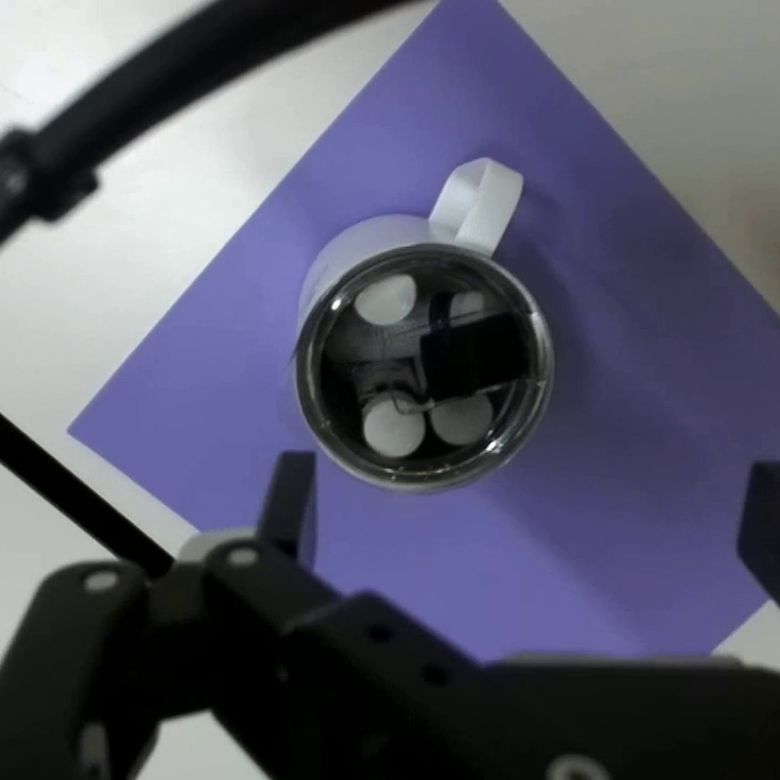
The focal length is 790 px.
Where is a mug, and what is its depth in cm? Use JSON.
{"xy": [397, 250], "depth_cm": 24.9}
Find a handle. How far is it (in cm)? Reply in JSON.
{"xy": [479, 198], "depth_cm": 25.9}
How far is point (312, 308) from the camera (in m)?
0.252
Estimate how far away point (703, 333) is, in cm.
36.5
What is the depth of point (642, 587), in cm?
41.0
